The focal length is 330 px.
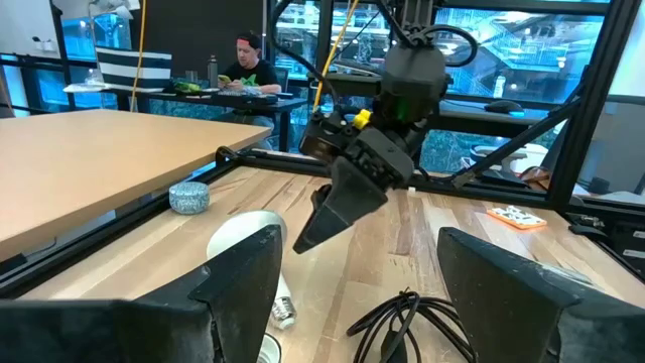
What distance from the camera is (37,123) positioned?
106.3 cm

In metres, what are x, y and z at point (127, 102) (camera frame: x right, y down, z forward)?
(-1.458, -0.610, 2.390)

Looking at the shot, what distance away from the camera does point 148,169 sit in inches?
27.53

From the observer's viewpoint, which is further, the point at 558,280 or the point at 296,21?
the point at 296,21

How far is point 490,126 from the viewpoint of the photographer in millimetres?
1042

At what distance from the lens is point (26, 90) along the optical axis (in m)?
3.069

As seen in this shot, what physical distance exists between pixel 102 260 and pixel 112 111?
4.140 ft

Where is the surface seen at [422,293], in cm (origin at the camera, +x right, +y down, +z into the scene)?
(11.9, 13.2, 39.6)

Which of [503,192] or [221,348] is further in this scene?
[503,192]

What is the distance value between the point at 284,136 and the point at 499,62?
226.1 cm

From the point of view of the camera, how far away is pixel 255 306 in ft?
0.264

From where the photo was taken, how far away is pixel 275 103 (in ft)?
8.052

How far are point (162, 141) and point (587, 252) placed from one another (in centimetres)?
103.5

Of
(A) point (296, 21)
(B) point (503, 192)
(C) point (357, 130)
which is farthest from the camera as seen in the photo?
(A) point (296, 21)

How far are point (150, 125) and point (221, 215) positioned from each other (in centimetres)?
82.3

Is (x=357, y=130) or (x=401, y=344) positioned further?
(x=357, y=130)

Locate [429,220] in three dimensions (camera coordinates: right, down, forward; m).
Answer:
(0.194, 0.065, 0.604)

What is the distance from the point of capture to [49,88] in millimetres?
3055

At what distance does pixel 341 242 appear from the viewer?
502 mm

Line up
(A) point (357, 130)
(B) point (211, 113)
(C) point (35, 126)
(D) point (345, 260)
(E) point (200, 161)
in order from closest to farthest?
(A) point (357, 130) < (D) point (345, 260) < (E) point (200, 161) < (C) point (35, 126) < (B) point (211, 113)

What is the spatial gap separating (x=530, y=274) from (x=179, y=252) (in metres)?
0.446

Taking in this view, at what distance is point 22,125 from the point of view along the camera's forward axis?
3.325 feet

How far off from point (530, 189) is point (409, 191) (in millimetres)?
293
